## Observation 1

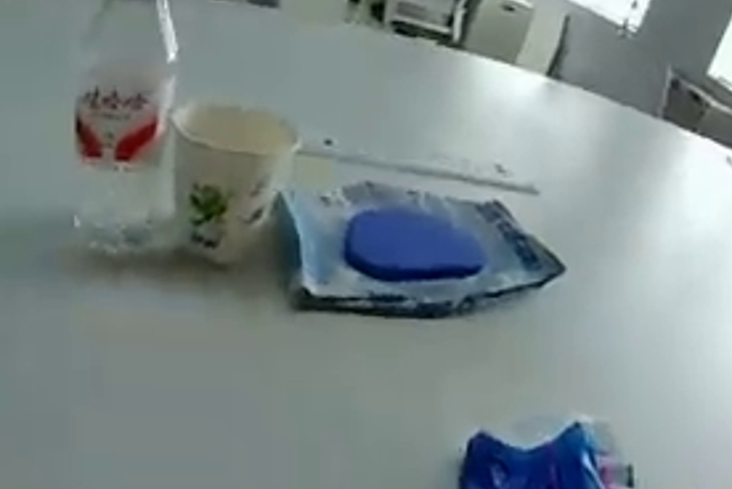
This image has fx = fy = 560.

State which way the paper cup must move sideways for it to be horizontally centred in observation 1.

right

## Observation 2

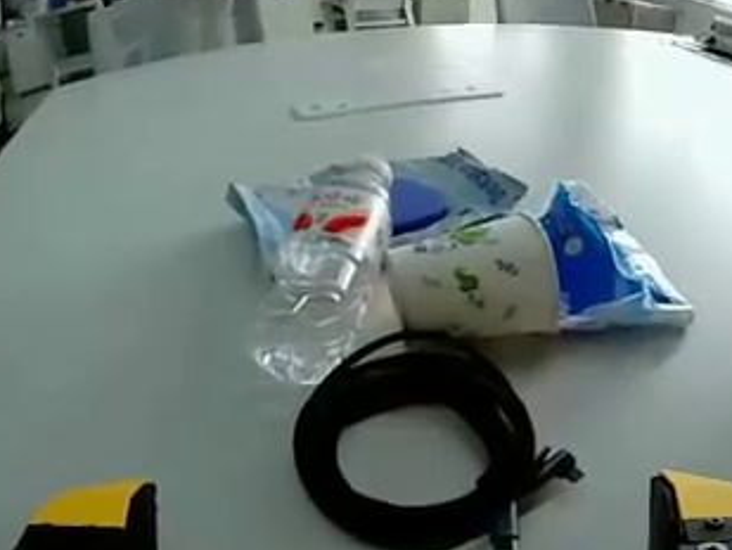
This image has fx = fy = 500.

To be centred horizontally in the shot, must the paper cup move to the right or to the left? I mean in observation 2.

left

